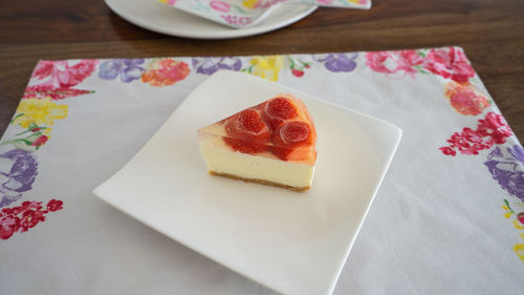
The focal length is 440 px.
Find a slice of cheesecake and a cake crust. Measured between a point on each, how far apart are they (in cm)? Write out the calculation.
Slice of cheesecake: at (263, 144), depth ≈ 35.8 cm
Cake crust: at (260, 182), depth ≈ 37.7 cm
Offset across the image ≈ 3.2 cm
Depth offset = 37.7 - 35.8 = 1.9 cm
Straight-line distance = √(offset across the image² + depth offset²) = √(3.2² + 1.9²) = 3.7 cm
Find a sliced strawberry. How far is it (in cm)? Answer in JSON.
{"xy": [244, 145], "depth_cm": 36.3}
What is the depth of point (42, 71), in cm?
49.1
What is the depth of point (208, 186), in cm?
36.8
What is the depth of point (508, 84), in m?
0.47
